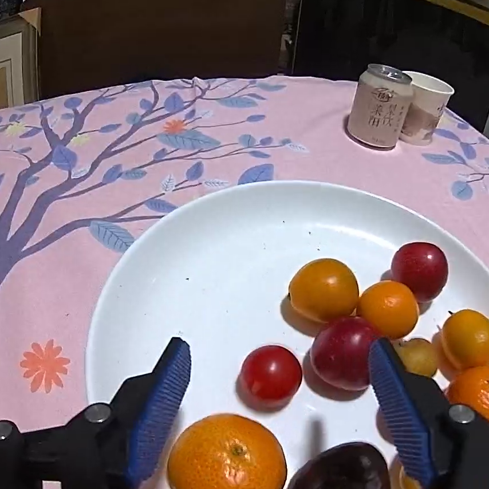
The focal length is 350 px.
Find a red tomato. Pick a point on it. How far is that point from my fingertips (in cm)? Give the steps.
Where the fingertips would meet: at (277, 349), depth ≈ 13.1 cm
Red tomato: at (272, 371), depth ≈ 15.3 cm
Forward = object depth - fingertip depth = 15.3 - 13.1 = 2.2 cm
Right of the fingertips ≈ -0.2 cm
Down from the fingertips ≈ 1.7 cm
Total distance = √(forward² + right² + down²) = √(2.2² + (-0.2)² + 1.7²) = 2.8 cm
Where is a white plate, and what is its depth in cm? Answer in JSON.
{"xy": [209, 273], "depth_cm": 21.8}
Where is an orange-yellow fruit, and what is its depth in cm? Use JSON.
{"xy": [225, 467], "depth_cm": 10.8}
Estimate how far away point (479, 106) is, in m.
1.36
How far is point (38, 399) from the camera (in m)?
0.15
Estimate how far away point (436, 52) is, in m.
1.12
